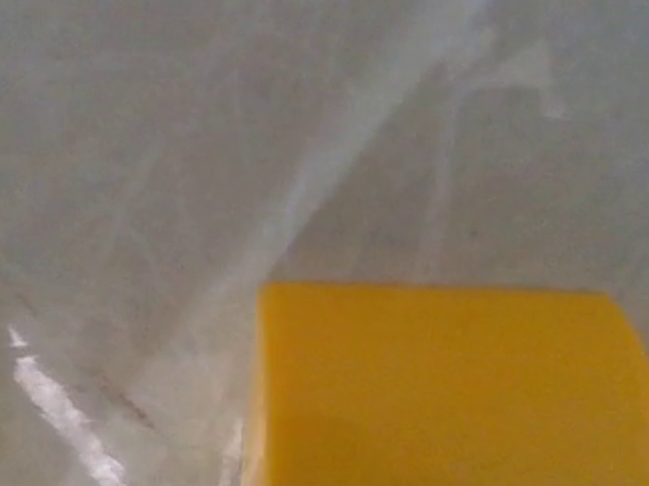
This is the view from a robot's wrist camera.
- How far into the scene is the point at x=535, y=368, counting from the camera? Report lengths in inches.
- It's roughly 2.6 inches from the lens.
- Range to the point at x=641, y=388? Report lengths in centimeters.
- It's roughly 6.8 centimeters from the lens.
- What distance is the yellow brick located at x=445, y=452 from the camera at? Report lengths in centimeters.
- 6.1 centimeters or so.
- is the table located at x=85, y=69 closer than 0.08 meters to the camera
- Yes.
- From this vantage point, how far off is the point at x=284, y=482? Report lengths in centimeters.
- Looks like 5.8 centimeters.
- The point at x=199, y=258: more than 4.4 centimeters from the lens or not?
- Yes.
